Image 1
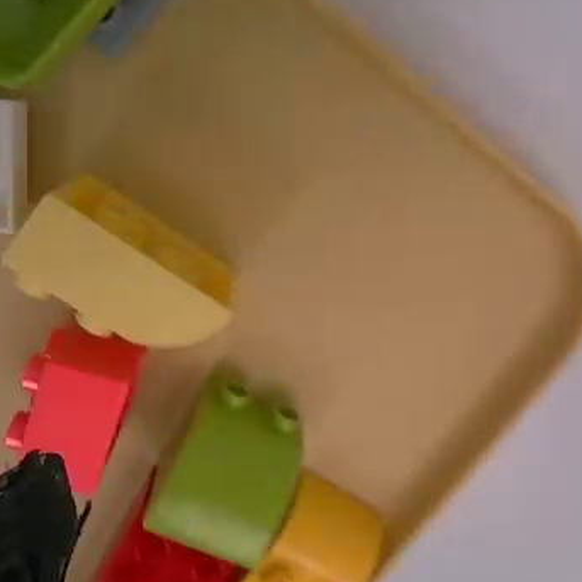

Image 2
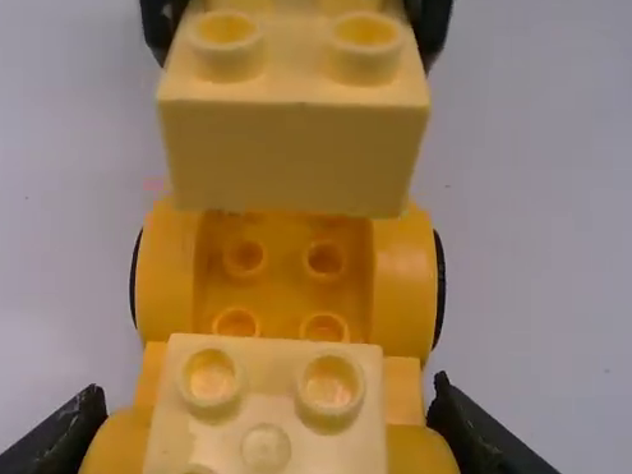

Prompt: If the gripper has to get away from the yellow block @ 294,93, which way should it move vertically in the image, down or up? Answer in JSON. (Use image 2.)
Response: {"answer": "down"}

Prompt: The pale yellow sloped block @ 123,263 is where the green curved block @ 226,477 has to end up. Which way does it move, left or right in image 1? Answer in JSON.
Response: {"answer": "left"}

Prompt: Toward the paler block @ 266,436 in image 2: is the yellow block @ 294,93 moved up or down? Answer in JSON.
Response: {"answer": "down"}

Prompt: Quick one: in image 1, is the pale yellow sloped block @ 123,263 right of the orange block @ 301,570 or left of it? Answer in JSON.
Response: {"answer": "left"}

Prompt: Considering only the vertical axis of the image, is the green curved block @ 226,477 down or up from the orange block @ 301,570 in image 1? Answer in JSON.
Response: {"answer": "up"}

